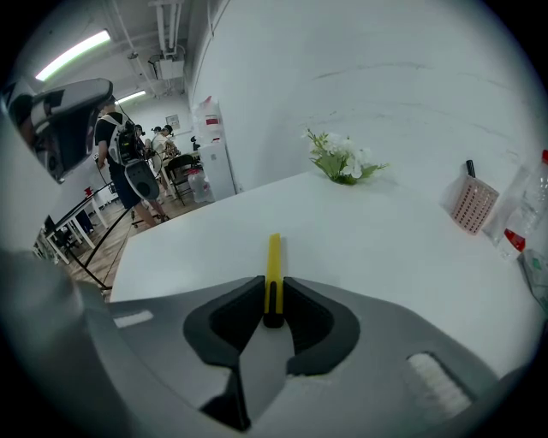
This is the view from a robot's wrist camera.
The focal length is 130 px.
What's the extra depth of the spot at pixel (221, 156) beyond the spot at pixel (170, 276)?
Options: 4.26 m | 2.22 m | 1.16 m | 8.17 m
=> 1.16 m
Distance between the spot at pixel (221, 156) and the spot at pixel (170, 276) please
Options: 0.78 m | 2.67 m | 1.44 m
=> 1.44 m
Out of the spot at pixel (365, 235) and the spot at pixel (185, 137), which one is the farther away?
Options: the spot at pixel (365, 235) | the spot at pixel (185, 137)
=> the spot at pixel (185, 137)
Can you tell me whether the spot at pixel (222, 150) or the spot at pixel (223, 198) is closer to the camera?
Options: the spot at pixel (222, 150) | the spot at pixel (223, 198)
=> the spot at pixel (222, 150)
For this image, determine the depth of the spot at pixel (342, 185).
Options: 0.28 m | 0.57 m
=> 0.28 m
